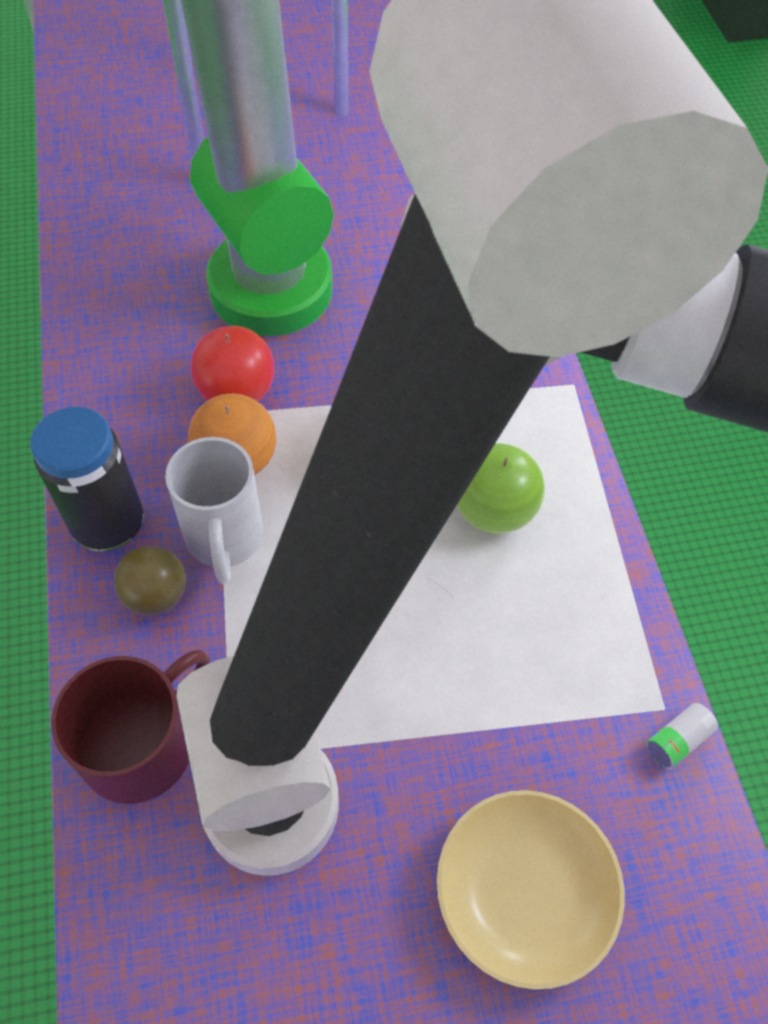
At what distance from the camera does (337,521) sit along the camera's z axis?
0.352m

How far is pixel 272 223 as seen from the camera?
2.736ft

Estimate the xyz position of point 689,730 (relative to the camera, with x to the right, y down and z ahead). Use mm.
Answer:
(231, 165, 727)

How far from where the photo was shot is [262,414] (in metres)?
0.826

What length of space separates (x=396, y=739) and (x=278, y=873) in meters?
0.132

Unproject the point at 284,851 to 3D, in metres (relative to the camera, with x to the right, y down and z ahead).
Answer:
(-0.069, 0.235, 0.667)

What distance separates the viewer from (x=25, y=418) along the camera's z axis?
2.035 metres

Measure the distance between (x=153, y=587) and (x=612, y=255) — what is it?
0.582 metres

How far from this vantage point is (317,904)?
683 mm

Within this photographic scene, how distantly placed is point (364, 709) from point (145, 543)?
0.786 ft

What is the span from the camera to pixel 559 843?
0.701 metres

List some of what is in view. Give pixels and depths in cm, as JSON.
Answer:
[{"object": "battery", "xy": [682, 735], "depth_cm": 72.5}, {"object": "bowl", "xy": [530, 889], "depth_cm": 68.7}]

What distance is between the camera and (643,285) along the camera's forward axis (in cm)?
24.7

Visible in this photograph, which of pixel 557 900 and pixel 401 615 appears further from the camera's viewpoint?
pixel 401 615

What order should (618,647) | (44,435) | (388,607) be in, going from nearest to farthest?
1. (388,607)
2. (44,435)
3. (618,647)

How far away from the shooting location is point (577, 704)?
76.2cm

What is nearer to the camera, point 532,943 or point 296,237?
point 532,943

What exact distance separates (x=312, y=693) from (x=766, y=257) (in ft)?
0.962
